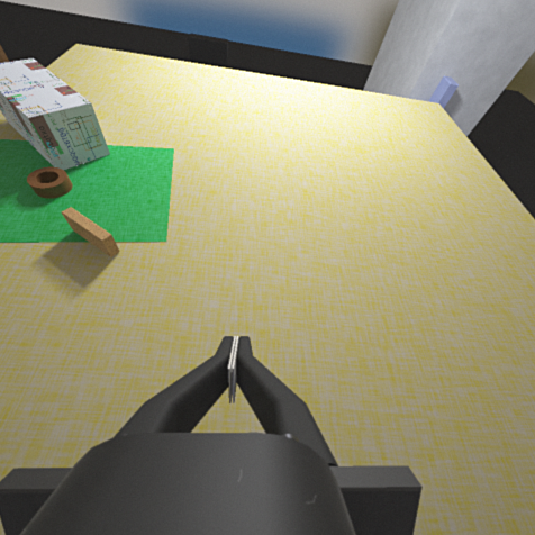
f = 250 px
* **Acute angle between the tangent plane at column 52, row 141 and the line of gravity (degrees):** 0°
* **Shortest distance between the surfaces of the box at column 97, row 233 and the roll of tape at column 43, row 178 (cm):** 8.0cm
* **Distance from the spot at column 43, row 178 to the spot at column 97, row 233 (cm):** 19.1cm
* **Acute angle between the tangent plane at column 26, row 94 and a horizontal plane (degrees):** 0°
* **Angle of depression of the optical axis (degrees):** 51°
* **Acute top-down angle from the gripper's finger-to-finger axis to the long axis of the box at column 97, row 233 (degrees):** 34°
